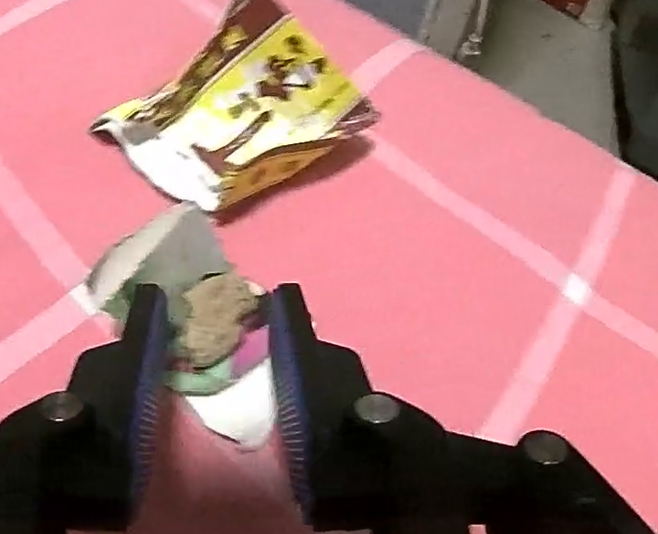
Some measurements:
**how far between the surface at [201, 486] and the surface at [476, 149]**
About 14.5 centimeters

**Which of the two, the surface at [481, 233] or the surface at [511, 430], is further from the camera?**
The surface at [481, 233]

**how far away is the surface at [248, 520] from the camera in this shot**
About 12.1 centimeters

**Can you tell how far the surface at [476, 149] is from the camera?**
About 19.9 centimeters

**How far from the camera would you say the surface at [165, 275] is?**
About 12.7 centimeters

